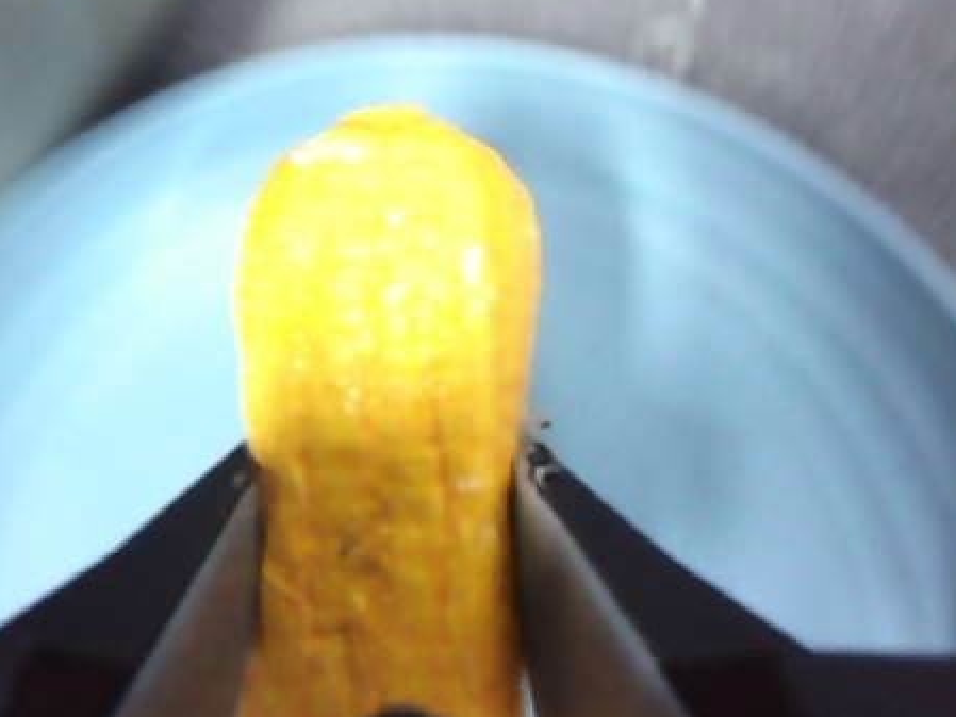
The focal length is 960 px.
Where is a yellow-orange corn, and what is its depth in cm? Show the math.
Position in the image: (392, 249)
Edges: (252, 449), (514, 449)
Size in pixels = 514 - 252 = 262 px
Actual size: about 3.1 cm
Depth = focal length * actual size / size in pixels = 960 * 3.1 / 262 = 11.4 cm
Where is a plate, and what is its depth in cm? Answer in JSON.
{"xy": [769, 377], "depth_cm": 16.1}
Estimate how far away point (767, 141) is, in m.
0.16
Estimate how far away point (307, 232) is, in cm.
11.4
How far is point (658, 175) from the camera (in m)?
0.17
